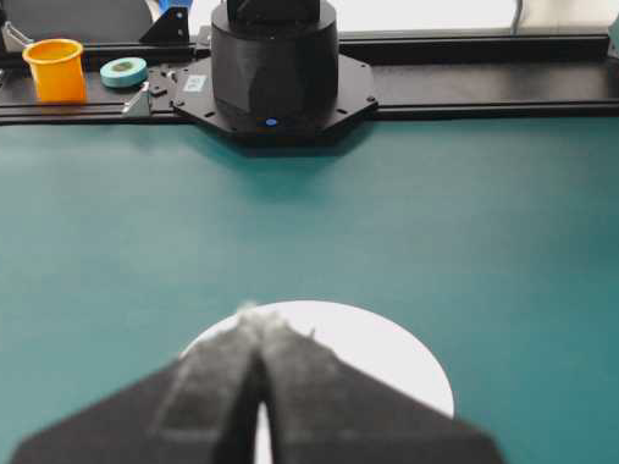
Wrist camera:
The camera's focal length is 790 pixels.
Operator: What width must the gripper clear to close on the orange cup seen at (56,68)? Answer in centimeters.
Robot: About 5.4 cm across.
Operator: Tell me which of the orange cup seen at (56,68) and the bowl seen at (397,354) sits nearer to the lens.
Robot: The bowl is nearer.
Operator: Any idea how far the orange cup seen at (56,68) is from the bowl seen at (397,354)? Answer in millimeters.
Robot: Estimated: 537 mm.
